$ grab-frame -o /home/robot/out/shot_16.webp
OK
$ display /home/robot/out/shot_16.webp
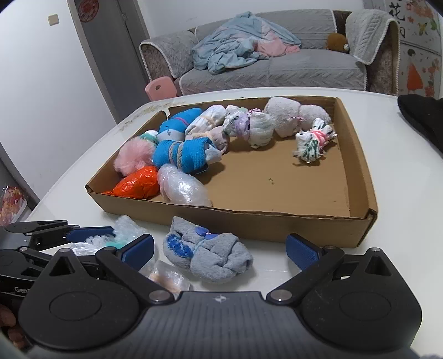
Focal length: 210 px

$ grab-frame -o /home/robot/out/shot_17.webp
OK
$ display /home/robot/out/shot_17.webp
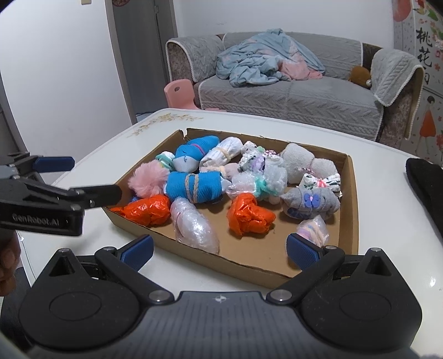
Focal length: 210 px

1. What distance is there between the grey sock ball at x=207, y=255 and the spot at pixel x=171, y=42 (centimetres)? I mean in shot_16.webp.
Best guess: 151.6 centimetres.
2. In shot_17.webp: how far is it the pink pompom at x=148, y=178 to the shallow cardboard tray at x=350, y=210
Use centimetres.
~26.9 centimetres
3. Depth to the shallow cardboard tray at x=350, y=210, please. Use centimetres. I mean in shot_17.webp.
Roughly 20.6 centimetres.
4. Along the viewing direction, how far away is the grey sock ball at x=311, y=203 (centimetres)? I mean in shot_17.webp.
About 22.9 centimetres from the camera.
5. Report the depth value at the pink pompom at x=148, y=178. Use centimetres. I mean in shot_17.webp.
Somewhere near 28.0 centimetres.
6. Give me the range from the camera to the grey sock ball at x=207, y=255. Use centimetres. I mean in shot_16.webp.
It's roughly 14.7 centimetres from the lens.
